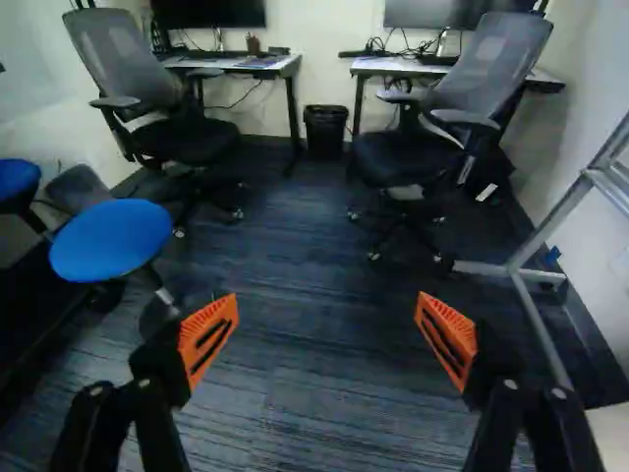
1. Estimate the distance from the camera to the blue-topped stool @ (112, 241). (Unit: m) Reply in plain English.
0.69 metres, roughly.
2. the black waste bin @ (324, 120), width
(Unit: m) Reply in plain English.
That'd be about 0.31 metres.
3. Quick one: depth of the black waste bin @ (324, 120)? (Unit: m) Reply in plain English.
Its depth is about 1.91 metres.
